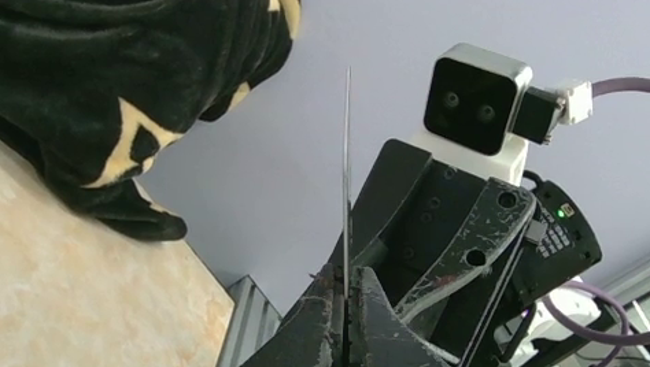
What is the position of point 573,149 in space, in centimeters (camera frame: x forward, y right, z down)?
(75.8, 32.4, -4.4)

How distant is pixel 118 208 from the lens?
0.551 metres

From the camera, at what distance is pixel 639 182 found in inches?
30.34

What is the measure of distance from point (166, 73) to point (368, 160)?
320mm

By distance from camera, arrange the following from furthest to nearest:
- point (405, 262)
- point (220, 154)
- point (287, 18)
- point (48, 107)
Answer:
point (220, 154), point (287, 18), point (48, 107), point (405, 262)

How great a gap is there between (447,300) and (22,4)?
390mm

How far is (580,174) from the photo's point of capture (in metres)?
0.767

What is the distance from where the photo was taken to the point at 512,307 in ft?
1.145

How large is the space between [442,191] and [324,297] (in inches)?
6.28

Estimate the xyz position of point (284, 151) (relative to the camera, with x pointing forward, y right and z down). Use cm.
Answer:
(75.6, -5.1, -4.0)

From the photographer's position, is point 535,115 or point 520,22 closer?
point 535,115

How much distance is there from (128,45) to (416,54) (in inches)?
14.27

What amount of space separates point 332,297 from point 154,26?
436 millimetres

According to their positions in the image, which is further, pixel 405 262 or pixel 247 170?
pixel 247 170

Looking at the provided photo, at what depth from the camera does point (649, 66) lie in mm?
730

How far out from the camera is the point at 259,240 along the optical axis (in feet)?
2.588

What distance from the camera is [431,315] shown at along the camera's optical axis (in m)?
0.238

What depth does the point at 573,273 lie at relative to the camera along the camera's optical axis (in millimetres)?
324

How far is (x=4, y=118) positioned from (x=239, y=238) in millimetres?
357

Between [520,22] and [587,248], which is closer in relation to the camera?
[587,248]

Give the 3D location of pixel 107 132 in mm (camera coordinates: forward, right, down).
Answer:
(495, -179, -42)

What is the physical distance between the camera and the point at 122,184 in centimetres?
56.5

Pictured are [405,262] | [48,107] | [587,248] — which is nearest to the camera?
[405,262]
